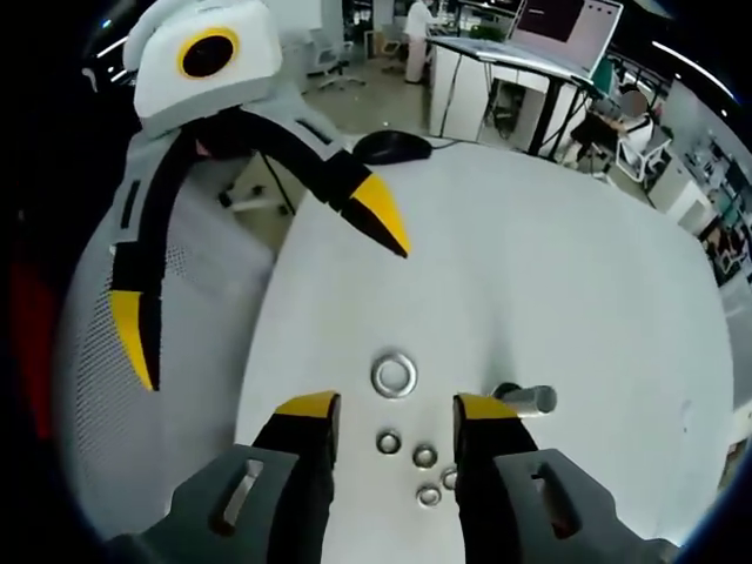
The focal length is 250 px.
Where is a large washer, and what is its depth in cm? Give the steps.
Position in the image: (394, 374)
Endpoints: (371, 375), (416, 375)
Span in the image = 416 - 371 = 45 px
Real span ≈ 3.5 cm
Distance from the camera = focal length × real span / span in the image = 250 × 3.5 / 45 = 19.4 cm
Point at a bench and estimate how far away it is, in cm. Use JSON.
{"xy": [564, 260], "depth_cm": 23.5}
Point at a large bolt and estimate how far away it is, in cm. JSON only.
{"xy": [523, 401], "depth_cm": 12.4}
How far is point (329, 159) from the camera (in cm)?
12.2
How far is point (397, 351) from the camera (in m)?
0.20
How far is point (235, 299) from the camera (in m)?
0.20
